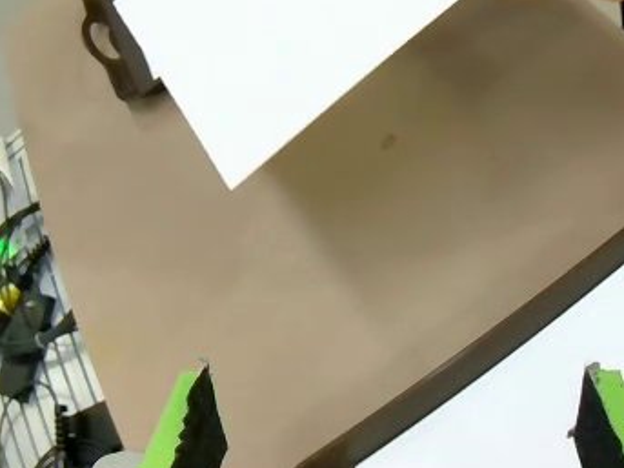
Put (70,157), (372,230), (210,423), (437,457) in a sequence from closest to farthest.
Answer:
(210,423), (437,457), (372,230), (70,157)

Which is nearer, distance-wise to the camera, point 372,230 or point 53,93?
point 372,230

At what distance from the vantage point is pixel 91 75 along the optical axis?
0.779 metres

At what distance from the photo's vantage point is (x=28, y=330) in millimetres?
813

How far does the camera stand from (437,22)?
616 mm

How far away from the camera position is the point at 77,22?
83.6 cm

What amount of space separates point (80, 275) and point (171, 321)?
0.134 metres

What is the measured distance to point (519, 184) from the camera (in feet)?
1.717

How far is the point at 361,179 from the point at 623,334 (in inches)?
10.30

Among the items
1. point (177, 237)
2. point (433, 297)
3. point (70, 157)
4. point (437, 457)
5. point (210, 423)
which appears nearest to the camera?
point (210, 423)

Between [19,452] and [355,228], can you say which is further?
[19,452]

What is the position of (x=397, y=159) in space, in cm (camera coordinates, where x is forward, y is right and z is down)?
(57.5, 7.5, -6.6)

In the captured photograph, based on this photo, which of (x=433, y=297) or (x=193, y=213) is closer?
(x=433, y=297)

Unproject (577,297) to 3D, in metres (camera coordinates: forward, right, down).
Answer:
(0.462, 0.197, 0.050)

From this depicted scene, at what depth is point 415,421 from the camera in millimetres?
478

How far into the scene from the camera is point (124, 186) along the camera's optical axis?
2.251 feet

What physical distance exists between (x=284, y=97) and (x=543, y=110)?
0.852ft

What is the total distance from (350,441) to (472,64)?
35.2 cm

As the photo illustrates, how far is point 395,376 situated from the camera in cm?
50.4

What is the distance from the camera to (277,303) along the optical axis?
1.858 feet

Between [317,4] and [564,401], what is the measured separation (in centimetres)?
32.8

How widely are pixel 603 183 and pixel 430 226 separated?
0.148 m

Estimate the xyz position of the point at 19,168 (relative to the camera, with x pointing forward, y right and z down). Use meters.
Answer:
(0.964, -0.465, -0.096)
